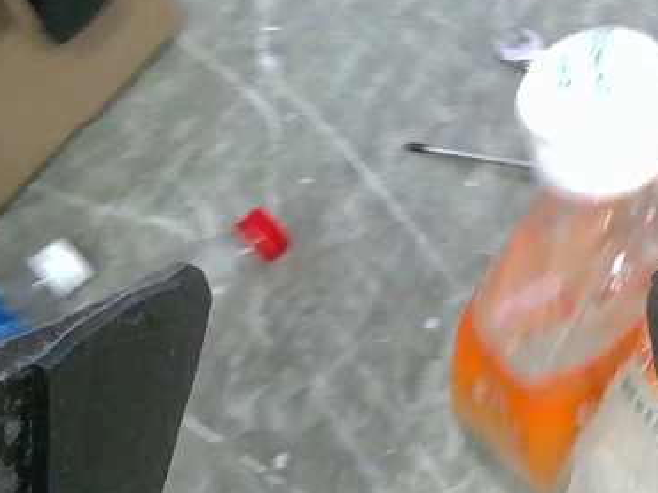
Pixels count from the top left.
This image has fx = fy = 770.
**distance camera the surface at (144,179)
Roughly is fine. Tell me briefly.**
Roughly 54 cm from the viewpoint.

**distance camera the surface at (626,275)
Roughly is fine. Tell me briefly.**
Roughly 17 cm from the viewpoint.

**distance camera the surface at (57,430)
Roughly is fine. Tell me briefly.**
Roughly 10 cm from the viewpoint.

**distance camera the surface at (114,263)
Roughly is fine. Tell me briefly.**
Roughly 51 cm from the viewpoint.

**distance camera the surface at (297,171)
Roughly is fine. Tell me briefly.**
Roughly 52 cm from the viewpoint.

**distance camera the surface at (348,414)
Roughly is fine. Tell me briefly.**
Roughly 44 cm from the viewpoint.

**How far off is the surface at (368,153) from whoever took this picture? Roughly is fine. Tell me briefly.**
I'd estimate 51 cm.

